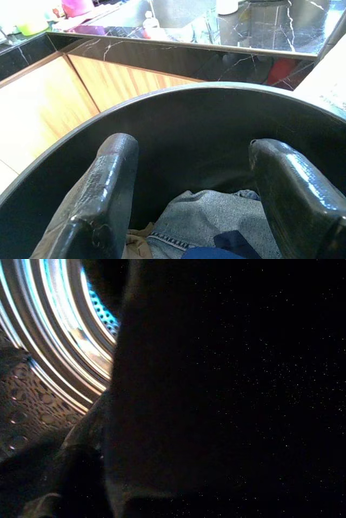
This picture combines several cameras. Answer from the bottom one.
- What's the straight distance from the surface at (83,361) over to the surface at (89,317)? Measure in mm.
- 84 mm
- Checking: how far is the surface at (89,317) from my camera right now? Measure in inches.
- 16 in
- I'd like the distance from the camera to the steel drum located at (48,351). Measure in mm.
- 401 mm
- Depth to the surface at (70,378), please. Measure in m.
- 0.41 m
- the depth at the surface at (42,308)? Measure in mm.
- 384 mm
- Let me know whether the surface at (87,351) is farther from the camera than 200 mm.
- yes
